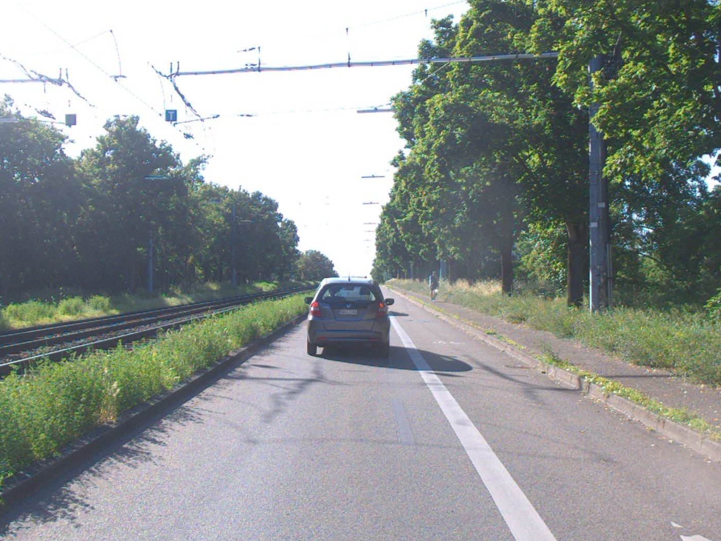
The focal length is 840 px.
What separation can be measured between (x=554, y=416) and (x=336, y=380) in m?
4.03

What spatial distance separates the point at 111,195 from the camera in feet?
236

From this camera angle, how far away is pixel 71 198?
54.1 m

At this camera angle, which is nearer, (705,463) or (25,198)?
(705,463)

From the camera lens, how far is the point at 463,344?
1997 cm

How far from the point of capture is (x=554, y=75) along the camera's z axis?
50.2 ft

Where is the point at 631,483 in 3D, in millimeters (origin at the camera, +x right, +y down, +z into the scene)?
(2126, 1592, 6605)

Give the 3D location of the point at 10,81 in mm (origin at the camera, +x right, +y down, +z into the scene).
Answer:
(-9983, -5135, 23685)

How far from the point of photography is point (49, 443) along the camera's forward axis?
647 centimetres

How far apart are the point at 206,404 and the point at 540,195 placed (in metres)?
16.9

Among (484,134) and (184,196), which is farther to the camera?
(184,196)

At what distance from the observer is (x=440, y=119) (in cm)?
2531

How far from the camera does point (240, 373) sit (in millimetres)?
13386

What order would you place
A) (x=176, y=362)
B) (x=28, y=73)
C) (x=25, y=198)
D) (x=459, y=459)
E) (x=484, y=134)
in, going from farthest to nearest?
(x=25, y=198) > (x=484, y=134) > (x=28, y=73) > (x=176, y=362) > (x=459, y=459)

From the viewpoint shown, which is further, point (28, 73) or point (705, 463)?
point (28, 73)

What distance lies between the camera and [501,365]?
15.5 m

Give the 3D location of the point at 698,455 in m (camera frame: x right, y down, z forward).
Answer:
(3.07, 1.60, 7.64)

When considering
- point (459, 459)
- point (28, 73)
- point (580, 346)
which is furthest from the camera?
point (28, 73)

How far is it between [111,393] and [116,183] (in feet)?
192

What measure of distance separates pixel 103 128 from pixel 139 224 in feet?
25.4

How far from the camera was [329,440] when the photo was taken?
7981mm

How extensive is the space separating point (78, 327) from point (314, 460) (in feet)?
69.4

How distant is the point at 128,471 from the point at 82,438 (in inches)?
35.1
